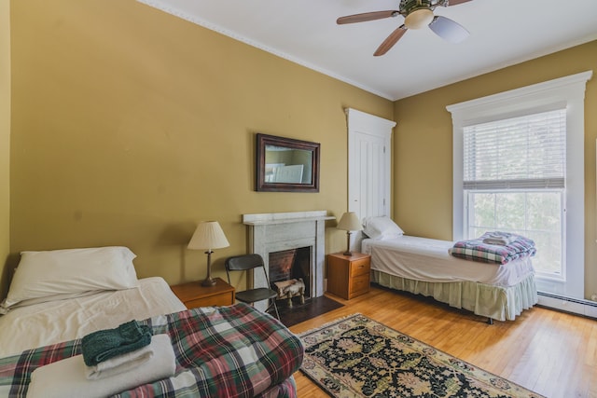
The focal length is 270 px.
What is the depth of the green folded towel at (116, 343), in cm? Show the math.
Edge pixels: (81, 354), (150, 328)
Real size ≈ 26.7 cm
Size in pixels = √((150 − 81)² + (354 − 328)²) = 74 px
Distance from the camera = focal length × real size / size in pixels = 270 × 26.7 / 74 = 97.4 cm
